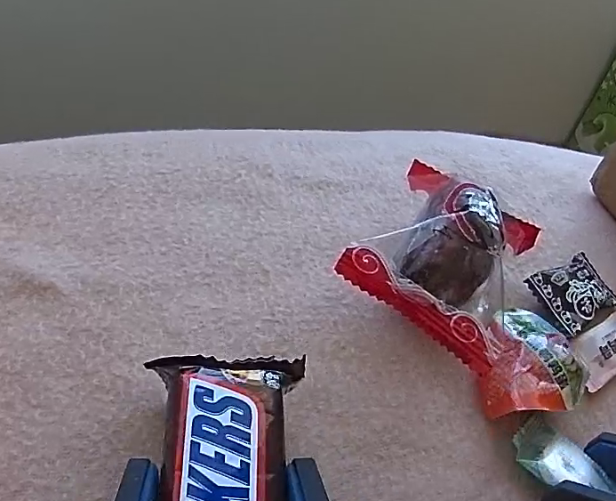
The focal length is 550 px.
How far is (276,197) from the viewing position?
0.201 metres

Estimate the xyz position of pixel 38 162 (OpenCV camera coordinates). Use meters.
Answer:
(-0.098, -0.036, 0.184)

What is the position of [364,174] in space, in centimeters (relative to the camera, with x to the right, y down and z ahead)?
(2.4, -3.1, 22.4)

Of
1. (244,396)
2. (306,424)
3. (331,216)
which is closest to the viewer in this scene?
(244,396)

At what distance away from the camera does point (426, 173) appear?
0.205 meters

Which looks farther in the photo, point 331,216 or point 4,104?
point 4,104

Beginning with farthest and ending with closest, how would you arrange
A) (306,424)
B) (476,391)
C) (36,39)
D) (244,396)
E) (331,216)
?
(36,39) > (331,216) > (476,391) > (306,424) > (244,396)

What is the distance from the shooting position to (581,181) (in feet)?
0.918

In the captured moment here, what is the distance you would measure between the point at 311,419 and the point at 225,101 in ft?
1.850

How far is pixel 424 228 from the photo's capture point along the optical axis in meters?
0.171

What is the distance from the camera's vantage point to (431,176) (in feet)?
0.667

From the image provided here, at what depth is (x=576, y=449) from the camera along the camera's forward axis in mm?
149

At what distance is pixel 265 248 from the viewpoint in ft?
0.594

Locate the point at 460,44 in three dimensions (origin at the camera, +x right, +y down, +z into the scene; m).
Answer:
(0.218, -0.288, 0.707)

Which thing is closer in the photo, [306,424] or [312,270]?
[306,424]

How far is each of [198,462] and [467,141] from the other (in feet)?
0.724

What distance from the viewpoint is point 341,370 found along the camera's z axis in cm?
15.5

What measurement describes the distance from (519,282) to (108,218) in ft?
0.509

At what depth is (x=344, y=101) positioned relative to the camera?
2.336ft

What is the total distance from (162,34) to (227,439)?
21.30 inches

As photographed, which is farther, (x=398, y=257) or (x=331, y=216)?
(x=331, y=216)

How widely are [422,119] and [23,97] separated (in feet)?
1.778

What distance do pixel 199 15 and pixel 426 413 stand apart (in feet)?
1.720
